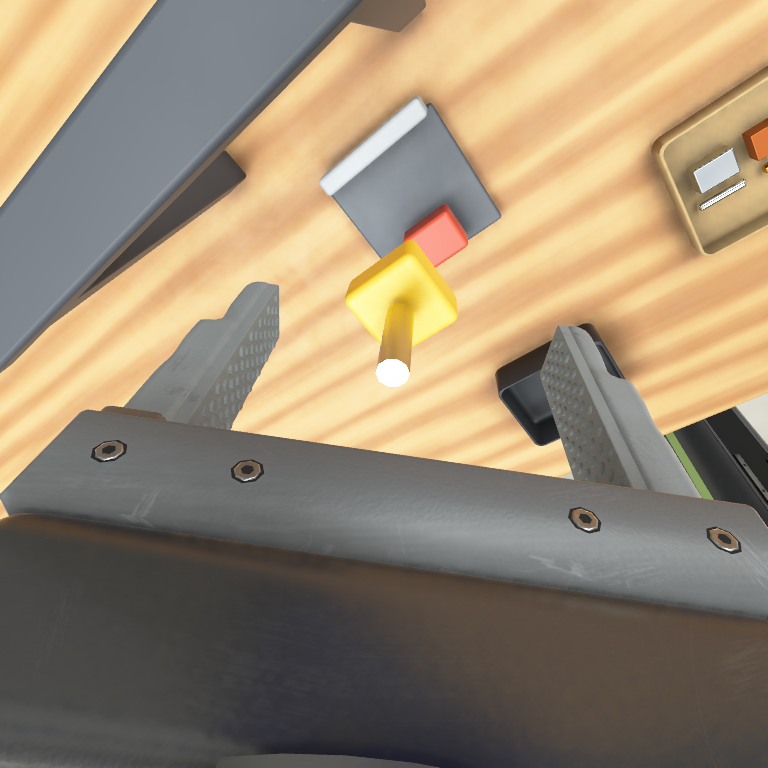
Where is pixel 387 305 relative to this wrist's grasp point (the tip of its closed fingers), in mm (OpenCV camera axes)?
(-8, -27, 113)

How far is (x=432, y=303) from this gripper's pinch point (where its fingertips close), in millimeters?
115

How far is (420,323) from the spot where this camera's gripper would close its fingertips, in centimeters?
12.0

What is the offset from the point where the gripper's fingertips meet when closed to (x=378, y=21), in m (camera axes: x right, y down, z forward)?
(-0.013, -0.152, 0.065)

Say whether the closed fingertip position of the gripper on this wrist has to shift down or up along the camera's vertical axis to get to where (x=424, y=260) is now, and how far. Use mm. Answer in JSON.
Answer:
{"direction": "up", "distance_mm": 52}

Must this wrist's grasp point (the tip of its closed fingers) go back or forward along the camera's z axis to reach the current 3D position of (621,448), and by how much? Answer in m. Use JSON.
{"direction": "back", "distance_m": 0.055}

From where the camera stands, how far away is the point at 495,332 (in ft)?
1.778

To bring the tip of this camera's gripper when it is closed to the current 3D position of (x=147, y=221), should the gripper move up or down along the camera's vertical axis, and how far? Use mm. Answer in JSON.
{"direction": "up", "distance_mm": 41}

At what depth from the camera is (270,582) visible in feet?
0.187

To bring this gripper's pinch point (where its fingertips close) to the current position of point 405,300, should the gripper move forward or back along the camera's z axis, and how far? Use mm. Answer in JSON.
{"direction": "forward", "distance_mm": 110}

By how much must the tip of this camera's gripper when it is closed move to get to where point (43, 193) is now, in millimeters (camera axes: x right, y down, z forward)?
(-128, -48, 6)

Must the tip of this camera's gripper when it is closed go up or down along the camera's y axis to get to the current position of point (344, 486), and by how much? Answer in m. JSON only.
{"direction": "down", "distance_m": 0.033}

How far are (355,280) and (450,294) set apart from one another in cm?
5.7

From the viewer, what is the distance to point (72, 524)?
61 mm

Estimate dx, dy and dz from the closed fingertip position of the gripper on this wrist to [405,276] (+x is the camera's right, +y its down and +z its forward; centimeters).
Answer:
(0.2, -4.1, 10.2)

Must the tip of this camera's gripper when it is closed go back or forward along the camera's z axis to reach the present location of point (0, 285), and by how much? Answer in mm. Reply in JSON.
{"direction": "forward", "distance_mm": 29}

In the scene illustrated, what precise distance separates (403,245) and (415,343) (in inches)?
2.24

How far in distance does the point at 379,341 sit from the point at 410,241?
60 millimetres

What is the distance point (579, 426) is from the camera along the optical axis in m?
0.128

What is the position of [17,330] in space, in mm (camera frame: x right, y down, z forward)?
(-154, -22, 203)
